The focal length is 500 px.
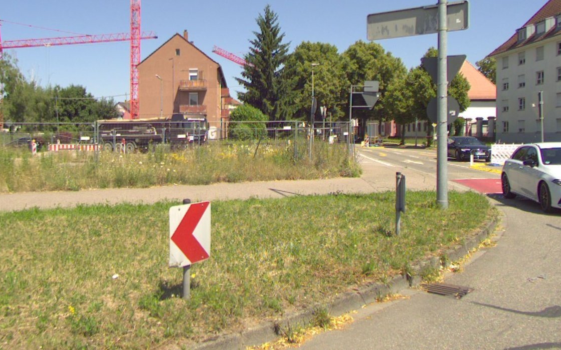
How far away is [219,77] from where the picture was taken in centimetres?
5687

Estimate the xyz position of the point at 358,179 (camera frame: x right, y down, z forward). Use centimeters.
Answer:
(248, 10, 1697)

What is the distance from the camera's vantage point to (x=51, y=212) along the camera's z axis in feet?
29.5

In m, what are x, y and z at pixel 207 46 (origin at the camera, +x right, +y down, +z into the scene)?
(-8.46, -14.38, 56.57)

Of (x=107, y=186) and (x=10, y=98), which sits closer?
(x=107, y=186)

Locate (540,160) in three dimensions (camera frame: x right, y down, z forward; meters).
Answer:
(5.62, -0.36, 12.08)

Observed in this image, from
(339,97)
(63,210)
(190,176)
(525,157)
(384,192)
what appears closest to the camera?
(63,210)

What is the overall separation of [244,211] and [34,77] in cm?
7070

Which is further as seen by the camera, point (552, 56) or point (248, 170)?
point (552, 56)

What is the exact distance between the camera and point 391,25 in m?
10.6

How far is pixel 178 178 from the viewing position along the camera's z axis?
49.2 feet

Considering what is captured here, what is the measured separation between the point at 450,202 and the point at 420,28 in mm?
3570

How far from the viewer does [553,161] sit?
1175cm

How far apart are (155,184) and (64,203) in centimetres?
385

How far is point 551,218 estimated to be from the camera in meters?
10.3

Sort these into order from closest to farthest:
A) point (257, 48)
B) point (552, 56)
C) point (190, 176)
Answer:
point (190, 176)
point (552, 56)
point (257, 48)

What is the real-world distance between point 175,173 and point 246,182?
220 cm

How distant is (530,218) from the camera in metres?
10.4

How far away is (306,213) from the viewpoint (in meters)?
9.15

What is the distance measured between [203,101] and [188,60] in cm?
664

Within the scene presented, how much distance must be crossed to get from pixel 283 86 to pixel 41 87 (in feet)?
114

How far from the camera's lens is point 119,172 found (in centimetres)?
1406

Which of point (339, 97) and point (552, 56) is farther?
point (339, 97)
